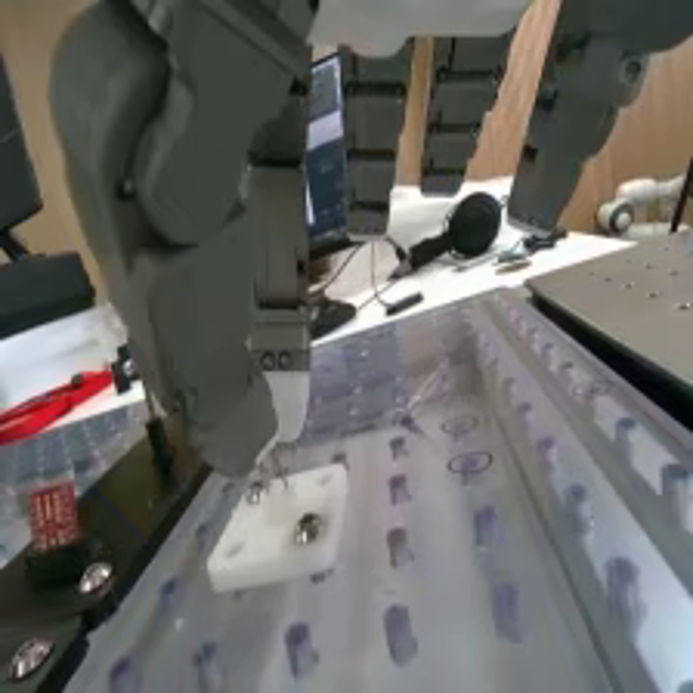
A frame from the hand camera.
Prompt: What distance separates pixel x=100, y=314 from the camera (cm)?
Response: About 135.8 cm.

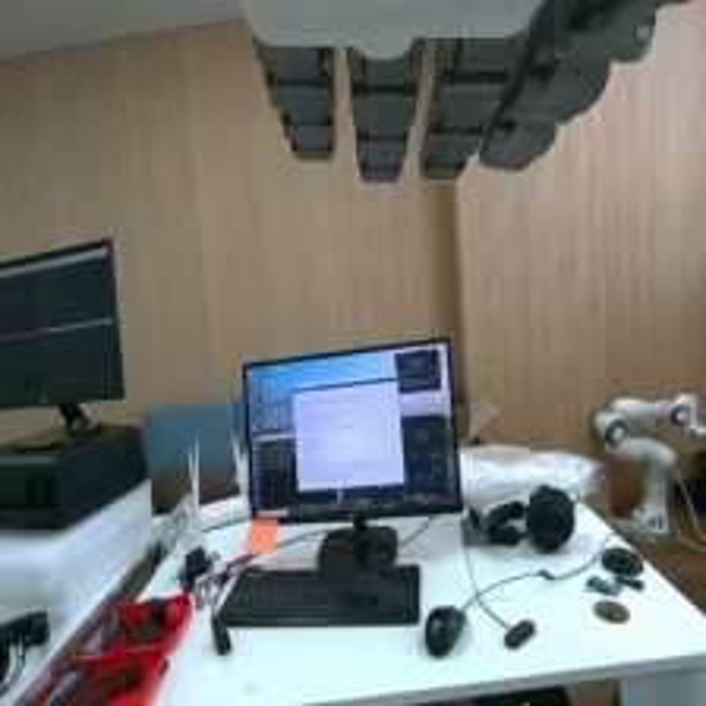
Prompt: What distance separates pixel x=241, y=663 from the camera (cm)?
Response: About 82.1 cm.

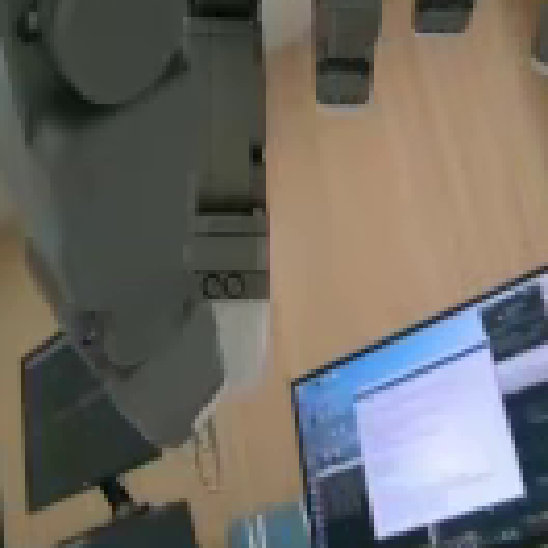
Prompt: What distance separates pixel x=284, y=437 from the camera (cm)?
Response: About 240.9 cm.

